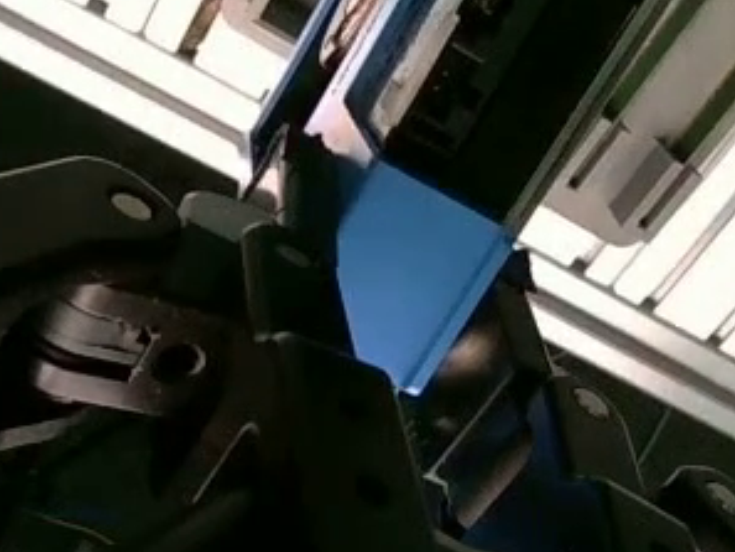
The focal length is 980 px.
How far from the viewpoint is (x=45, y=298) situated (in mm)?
95

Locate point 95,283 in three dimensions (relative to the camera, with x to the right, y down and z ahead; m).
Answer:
(-0.028, 0.001, 0.101)

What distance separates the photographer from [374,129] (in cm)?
13.9

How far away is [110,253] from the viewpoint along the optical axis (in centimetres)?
10.0

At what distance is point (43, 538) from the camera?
1.563m

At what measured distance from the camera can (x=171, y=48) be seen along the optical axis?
15.87 inches

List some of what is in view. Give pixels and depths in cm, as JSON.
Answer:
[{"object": "fixture plate", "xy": [716, 85], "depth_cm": 40.9}]

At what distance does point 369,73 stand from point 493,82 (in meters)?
0.028

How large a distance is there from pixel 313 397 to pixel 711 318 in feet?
1.364

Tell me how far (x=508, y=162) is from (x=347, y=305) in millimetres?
29

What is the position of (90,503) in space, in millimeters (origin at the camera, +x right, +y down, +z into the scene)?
(-443, 364, 1534)

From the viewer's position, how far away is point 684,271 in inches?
18.06

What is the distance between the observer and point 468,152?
0.131m

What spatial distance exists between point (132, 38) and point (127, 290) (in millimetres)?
322

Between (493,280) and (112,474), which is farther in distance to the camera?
(112,474)

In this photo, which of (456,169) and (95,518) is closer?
(456,169)

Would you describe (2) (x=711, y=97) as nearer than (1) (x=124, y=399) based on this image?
No

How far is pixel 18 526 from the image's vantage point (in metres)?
1.550
